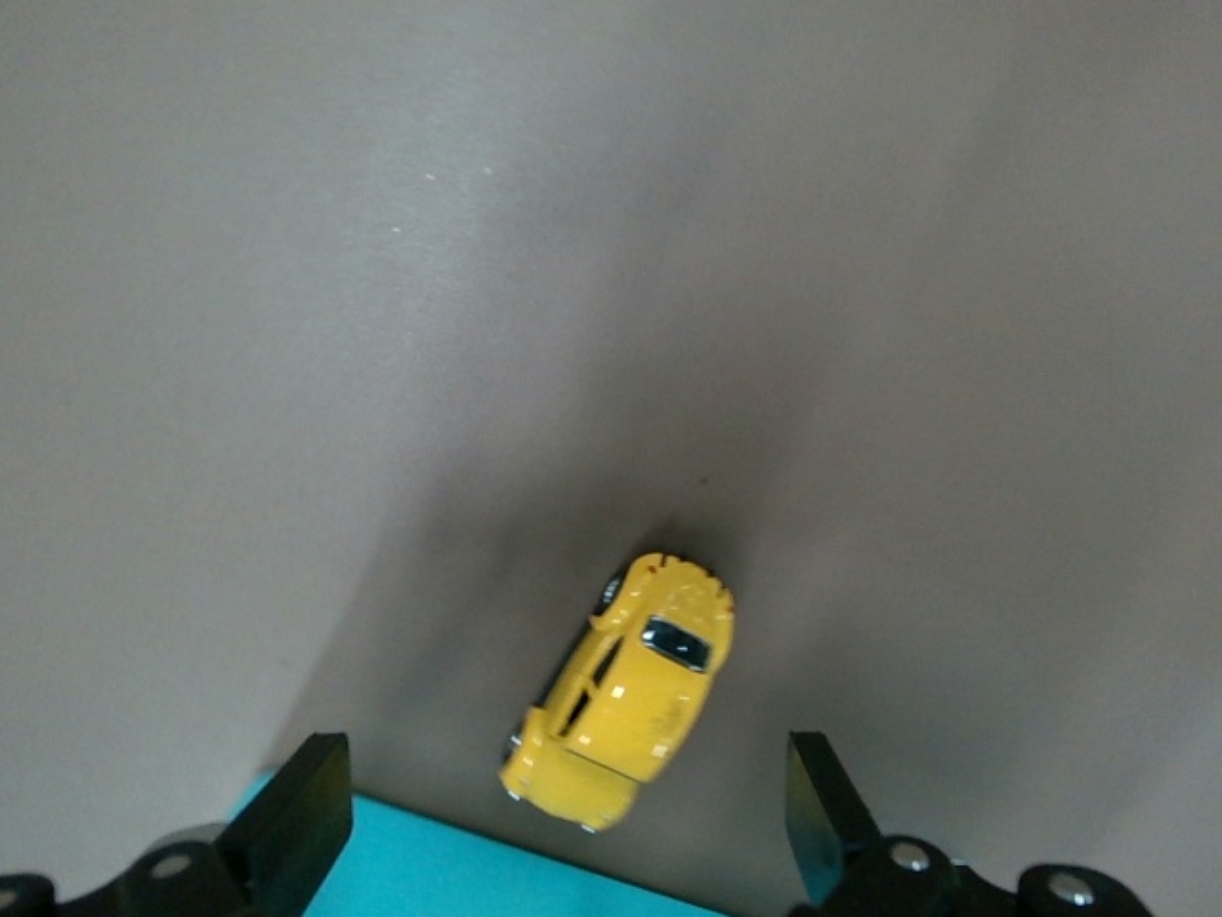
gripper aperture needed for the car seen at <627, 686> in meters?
About 0.045 meters.

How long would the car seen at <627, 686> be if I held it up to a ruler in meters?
About 0.095 meters.

